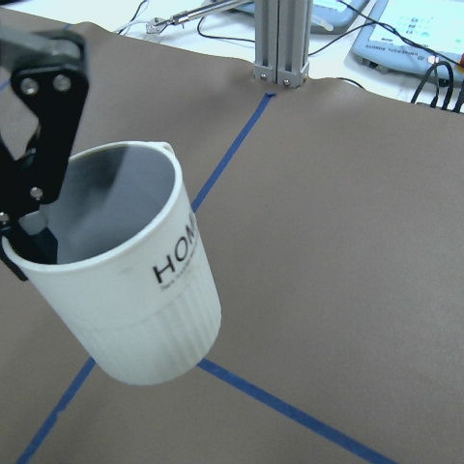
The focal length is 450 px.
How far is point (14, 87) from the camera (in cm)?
14.1
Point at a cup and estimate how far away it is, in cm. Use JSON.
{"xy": [130, 285], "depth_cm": 19.0}
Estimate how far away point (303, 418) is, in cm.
37.1
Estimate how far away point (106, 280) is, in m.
0.18
